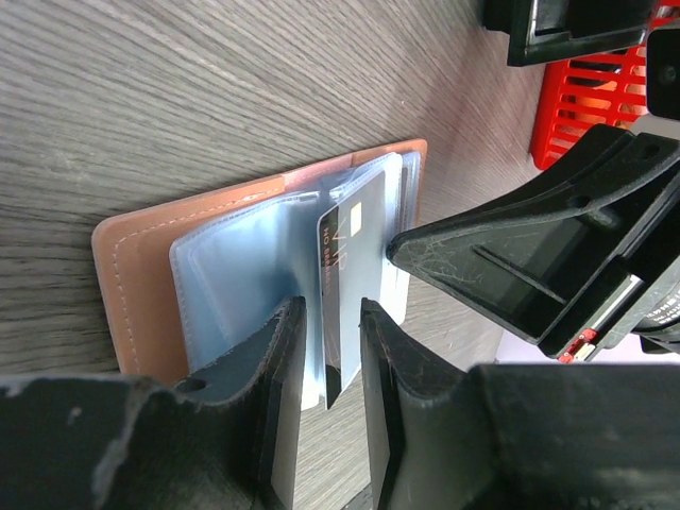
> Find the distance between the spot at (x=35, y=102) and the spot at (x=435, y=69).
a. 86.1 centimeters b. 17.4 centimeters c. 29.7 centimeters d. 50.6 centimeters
b. 17.4 centimeters
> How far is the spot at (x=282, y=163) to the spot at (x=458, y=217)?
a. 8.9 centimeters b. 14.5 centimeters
a. 8.9 centimeters
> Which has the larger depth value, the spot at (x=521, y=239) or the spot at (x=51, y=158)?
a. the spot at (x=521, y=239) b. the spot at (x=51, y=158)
a. the spot at (x=521, y=239)
